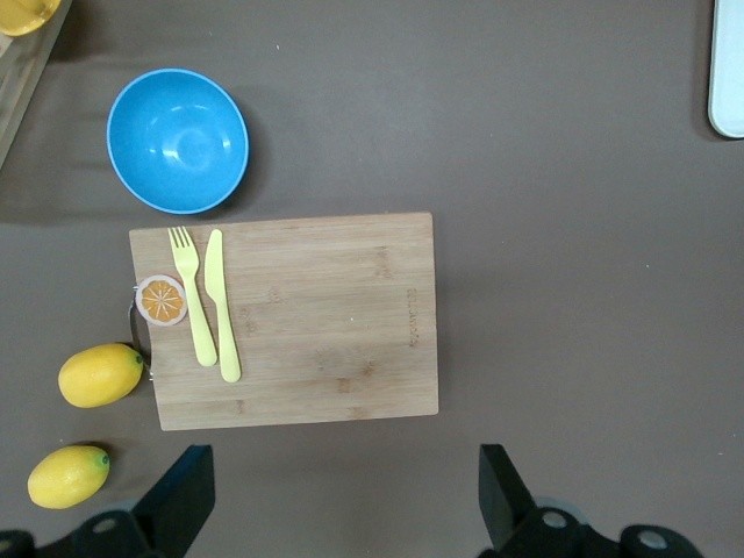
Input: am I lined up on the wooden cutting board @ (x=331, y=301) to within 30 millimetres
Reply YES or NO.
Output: NO
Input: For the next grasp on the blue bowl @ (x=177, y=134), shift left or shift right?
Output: Left, judging by the image.
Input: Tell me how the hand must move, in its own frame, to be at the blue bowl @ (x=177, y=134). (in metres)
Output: It's 0.19 metres left, 0.19 metres up and 0.31 metres forward.
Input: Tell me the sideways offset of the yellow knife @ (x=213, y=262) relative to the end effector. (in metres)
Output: Estimate: 0.17 metres left.
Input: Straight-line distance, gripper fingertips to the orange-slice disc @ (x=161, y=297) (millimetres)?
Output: approx 402 millimetres
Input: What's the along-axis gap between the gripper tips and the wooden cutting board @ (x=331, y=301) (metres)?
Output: Still 0.34 metres.
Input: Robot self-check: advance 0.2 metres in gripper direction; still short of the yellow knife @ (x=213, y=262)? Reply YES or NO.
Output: YES
